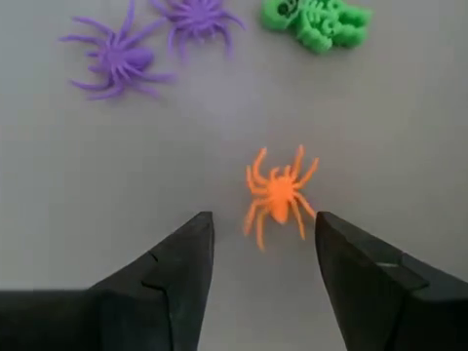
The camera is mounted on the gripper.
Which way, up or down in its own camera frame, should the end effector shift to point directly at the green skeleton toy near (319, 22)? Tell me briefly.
Should be up.
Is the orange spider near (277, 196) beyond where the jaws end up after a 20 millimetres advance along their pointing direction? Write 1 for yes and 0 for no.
0
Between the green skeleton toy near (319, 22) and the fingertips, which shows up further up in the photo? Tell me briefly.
The green skeleton toy near (319, 22) is further up in the photo.
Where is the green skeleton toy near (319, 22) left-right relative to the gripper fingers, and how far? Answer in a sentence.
I'd say 20 millimetres right.
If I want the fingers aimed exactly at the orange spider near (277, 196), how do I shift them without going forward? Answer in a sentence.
Adjust 5 millimetres right and 7 millimetres up.
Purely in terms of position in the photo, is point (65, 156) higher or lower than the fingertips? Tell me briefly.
Point (65, 156) is higher in the photo.
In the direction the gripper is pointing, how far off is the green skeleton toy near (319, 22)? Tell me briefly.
The green skeleton toy near (319, 22): 27 millimetres.
